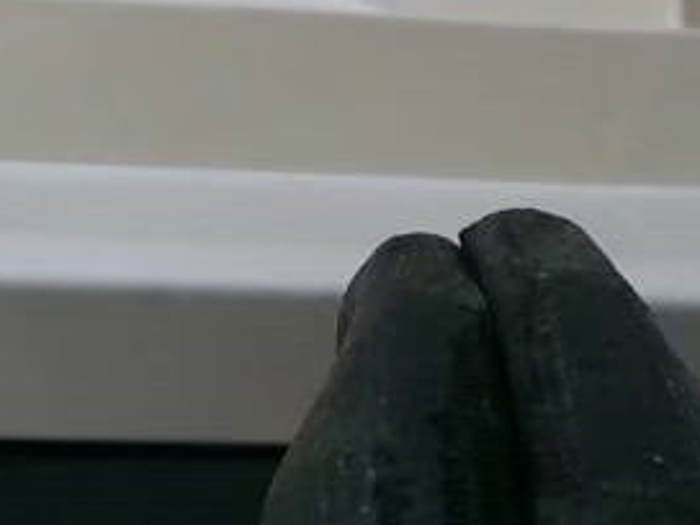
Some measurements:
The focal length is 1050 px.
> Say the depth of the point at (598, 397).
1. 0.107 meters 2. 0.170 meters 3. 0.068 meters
3
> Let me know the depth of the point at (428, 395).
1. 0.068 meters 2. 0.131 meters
1
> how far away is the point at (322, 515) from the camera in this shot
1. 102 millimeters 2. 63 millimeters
2
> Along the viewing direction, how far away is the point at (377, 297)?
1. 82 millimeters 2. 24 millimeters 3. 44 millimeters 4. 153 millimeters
1
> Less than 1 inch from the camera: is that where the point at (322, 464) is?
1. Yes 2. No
2
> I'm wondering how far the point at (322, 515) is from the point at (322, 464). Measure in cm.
0.4 centimeters.
